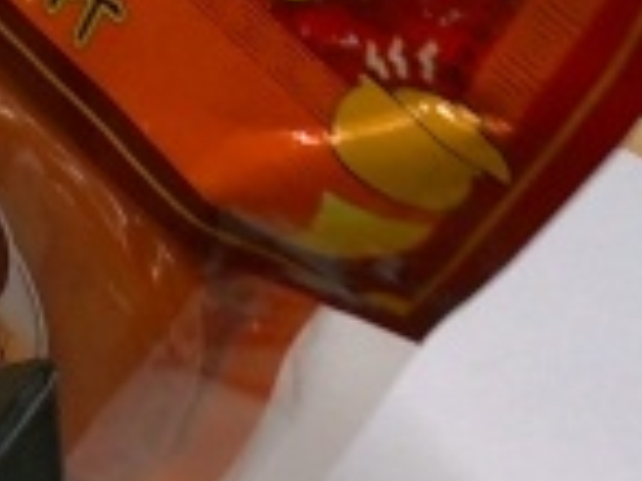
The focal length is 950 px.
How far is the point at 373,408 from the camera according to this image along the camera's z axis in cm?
35.3

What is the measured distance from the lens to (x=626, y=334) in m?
0.405

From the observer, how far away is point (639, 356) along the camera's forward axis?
391 millimetres

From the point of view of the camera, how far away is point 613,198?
1.688ft

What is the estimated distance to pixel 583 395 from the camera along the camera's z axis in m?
0.370

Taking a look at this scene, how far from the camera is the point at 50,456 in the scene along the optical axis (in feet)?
0.301

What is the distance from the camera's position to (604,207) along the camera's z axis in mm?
505
